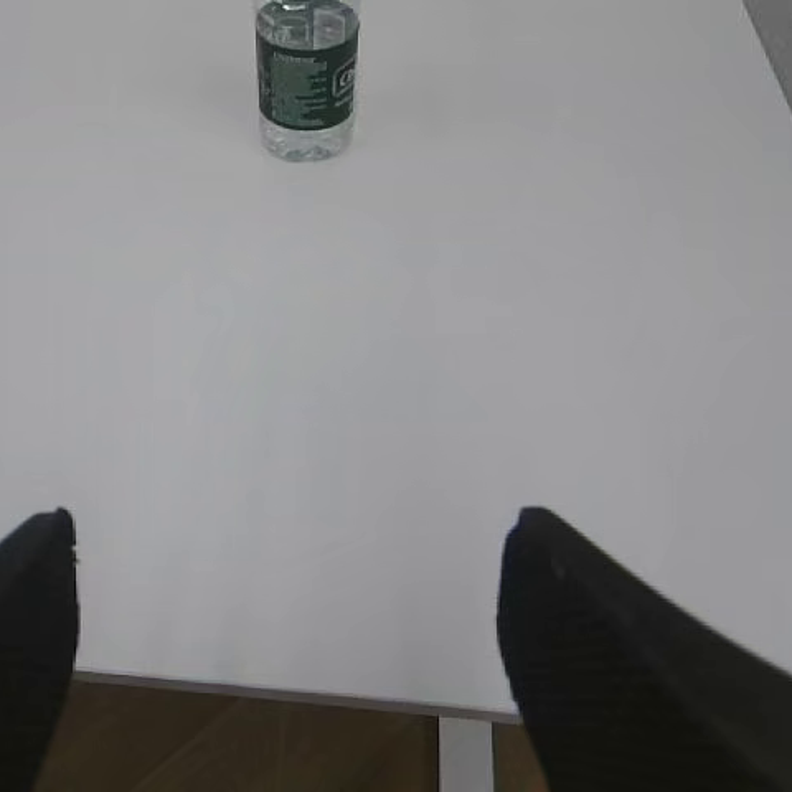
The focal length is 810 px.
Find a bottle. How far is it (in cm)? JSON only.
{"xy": [306, 81], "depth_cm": 46.2}
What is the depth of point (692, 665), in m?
0.077
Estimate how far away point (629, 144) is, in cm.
52.1
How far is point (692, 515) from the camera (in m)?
0.368
